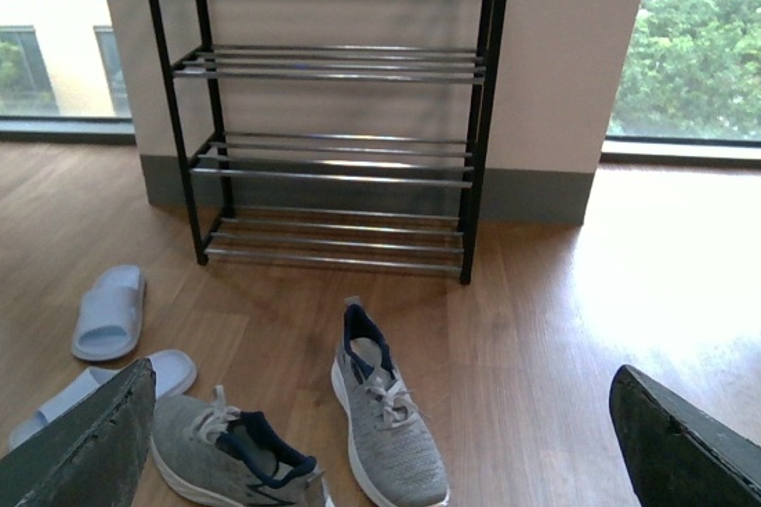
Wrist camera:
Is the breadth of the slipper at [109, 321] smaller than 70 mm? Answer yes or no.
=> No
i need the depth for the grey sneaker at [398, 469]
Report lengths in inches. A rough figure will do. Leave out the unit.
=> 24
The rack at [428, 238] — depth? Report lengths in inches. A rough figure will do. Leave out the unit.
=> 44
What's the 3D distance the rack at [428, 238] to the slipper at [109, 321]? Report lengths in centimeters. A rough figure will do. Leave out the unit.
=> 62
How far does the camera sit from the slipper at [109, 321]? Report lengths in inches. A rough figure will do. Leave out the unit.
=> 34
